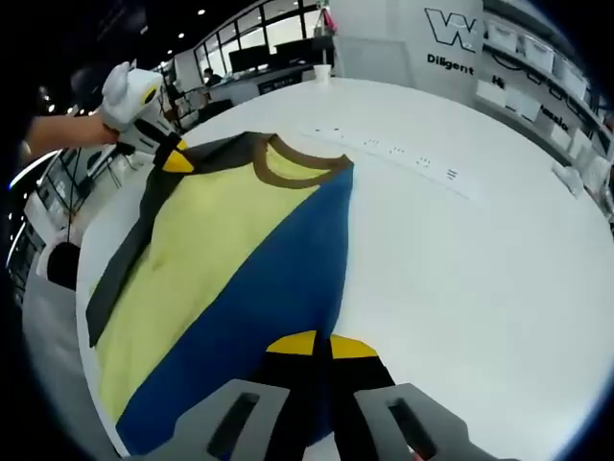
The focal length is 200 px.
Going by depth from the camera, is pixel (431, 389) the nearer one relative to pixel (385, 208)?
Answer:
Yes
Would pixel (462, 319) be more than 1.9 in from the camera in this shot?
Answer:
Yes
Would pixel (369, 294) be more than 10 in from the camera in this shot?
Answer:
No
Is pixel (431, 289) nearer than 3 in to the camera or not?
Answer:
No
